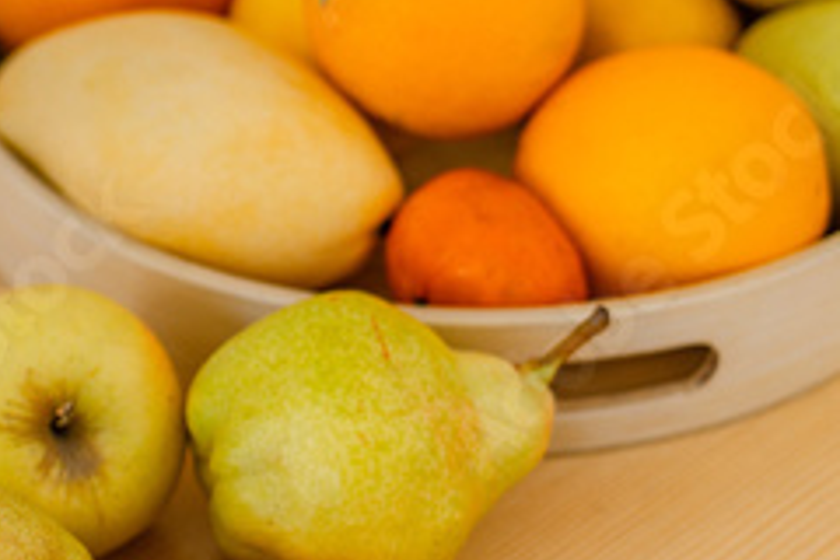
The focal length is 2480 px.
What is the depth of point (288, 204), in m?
0.683
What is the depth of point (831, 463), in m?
0.673
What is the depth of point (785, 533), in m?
0.649
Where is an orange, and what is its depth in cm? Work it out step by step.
Position in the image: (677, 166)
Edge pixels: (519, 152), (827, 180)
Apparent span = sqrt((827 - 519)**2 + (180 - 152)**2) = 309 px
Physical span ~ 8.4 cm
Depth = focal length * physical span / apparent span = 2480 * 8.4 / 309 = 67.4 cm
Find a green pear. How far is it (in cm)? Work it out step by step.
Position in the image: (362, 442)
Edge pixels: (197, 467), (551, 414)
Apparent span = sqrt((551 - 197)**2 + (467 - 414)**2) = 358 px
Physical span ~ 8.6 cm
Depth = focal length * physical span / apparent span = 2480 * 8.6 / 358 = 59.6 cm
